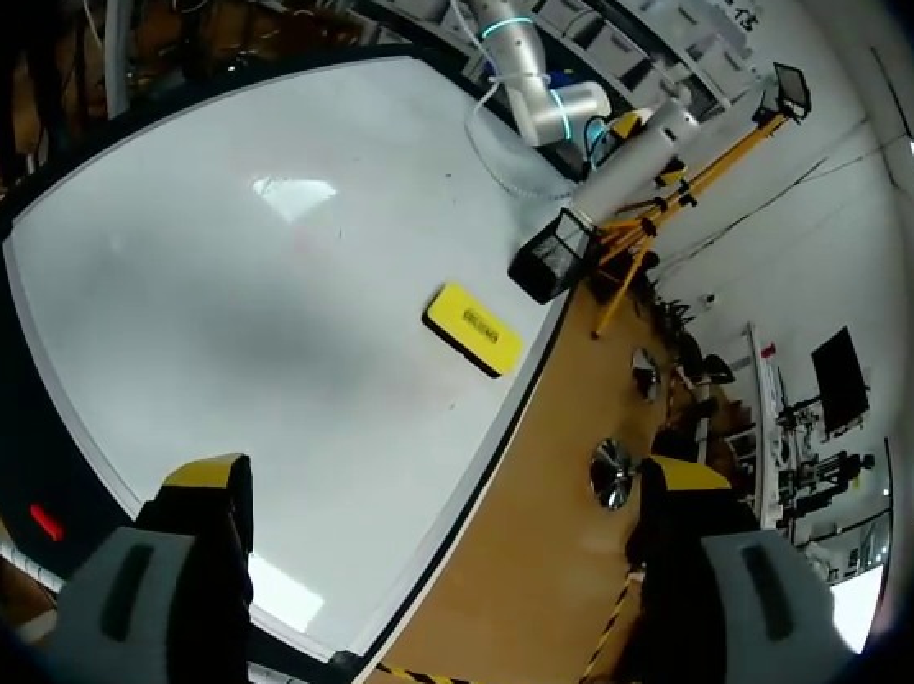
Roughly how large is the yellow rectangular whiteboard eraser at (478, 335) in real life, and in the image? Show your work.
Real size ≈ 11.1 cm
Opposite edges: (435, 298), (514, 366)
Apparent size = √((514 - 435)² + (366 - 298)²) = 104 px
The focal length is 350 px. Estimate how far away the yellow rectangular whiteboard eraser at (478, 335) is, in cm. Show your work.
Depth = focal length × real size / apparent size = 350 × 11.1 / 104 = 37.4 cm
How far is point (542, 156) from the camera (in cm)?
70.4
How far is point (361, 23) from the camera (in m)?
1.593
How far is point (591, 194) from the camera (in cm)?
34.7
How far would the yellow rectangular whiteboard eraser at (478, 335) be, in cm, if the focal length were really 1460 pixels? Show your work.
Depth = focal length × real size / apparent size = 1460 × 11.1 / 104 = 155.8 cm
